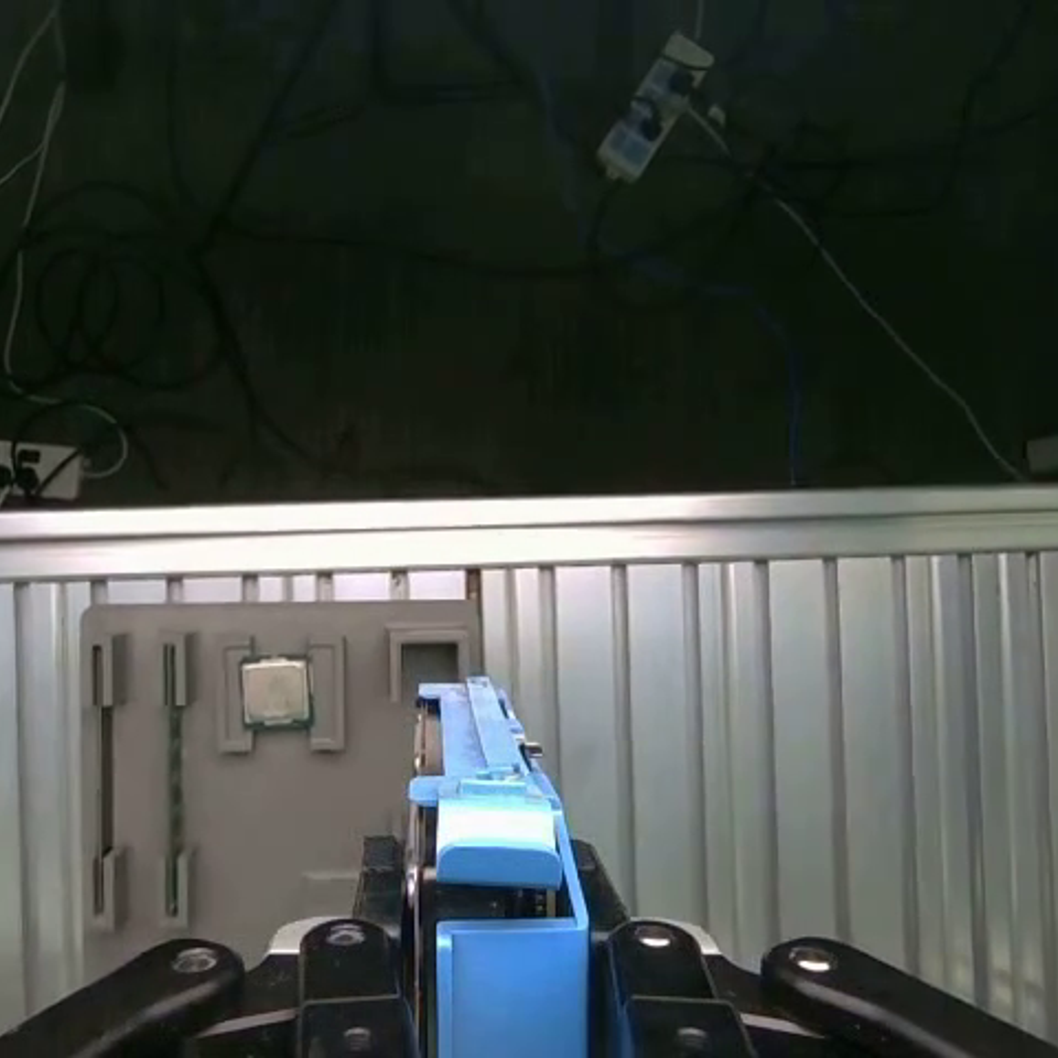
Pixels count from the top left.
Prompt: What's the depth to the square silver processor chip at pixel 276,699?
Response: 0.443 meters

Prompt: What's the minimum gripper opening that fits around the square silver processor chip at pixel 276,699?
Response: 0.035 meters

